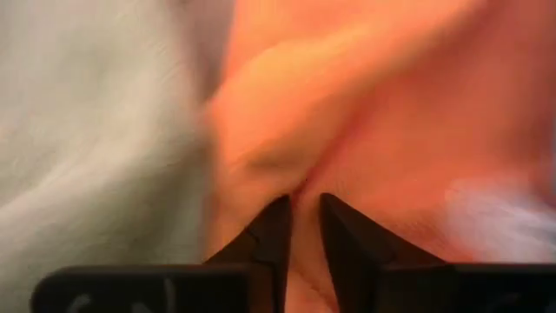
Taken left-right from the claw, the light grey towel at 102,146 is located 8 cm to the left.
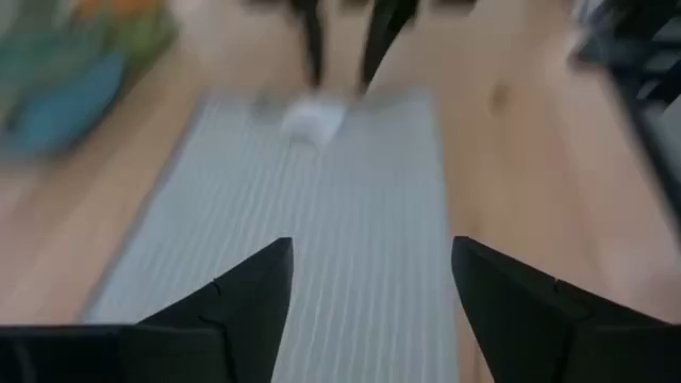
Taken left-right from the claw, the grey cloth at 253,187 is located 7 cm to the left.
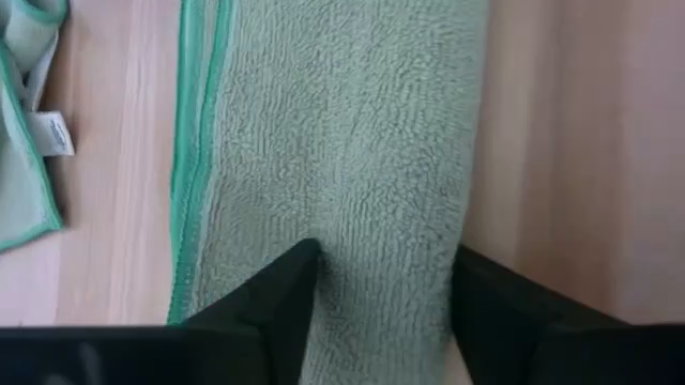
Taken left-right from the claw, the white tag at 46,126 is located 18 cm to the left.
